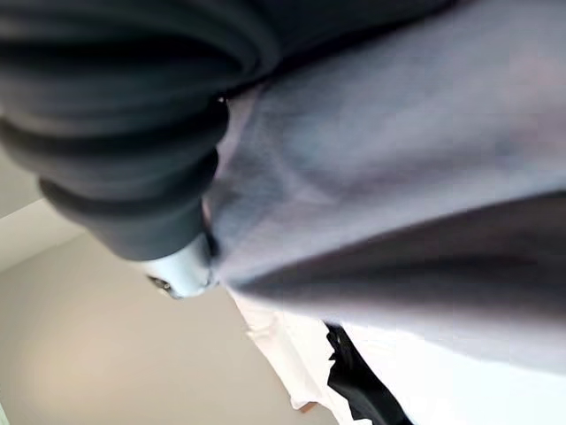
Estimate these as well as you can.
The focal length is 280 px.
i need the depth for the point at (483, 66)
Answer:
74 mm.
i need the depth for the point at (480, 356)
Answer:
130 mm.
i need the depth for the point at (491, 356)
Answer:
124 mm.
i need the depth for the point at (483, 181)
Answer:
85 mm.
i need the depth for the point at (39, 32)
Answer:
47 mm.
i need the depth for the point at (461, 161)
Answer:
85 mm.
